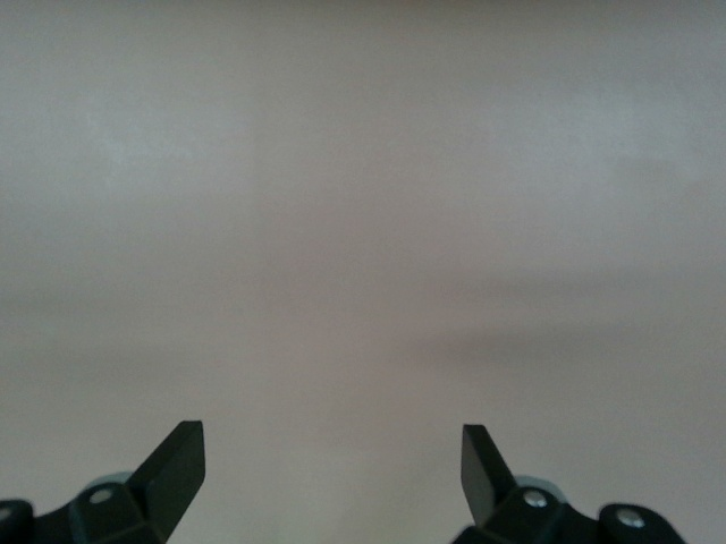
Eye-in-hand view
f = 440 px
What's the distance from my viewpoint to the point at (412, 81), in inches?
approximately 21 inches
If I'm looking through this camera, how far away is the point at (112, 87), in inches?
approximately 20 inches
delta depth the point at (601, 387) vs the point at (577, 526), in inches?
approximately 21 inches
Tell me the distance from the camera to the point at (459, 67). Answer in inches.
approximately 21 inches
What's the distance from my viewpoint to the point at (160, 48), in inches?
approximately 20 inches
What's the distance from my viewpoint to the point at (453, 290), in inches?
approximately 23 inches
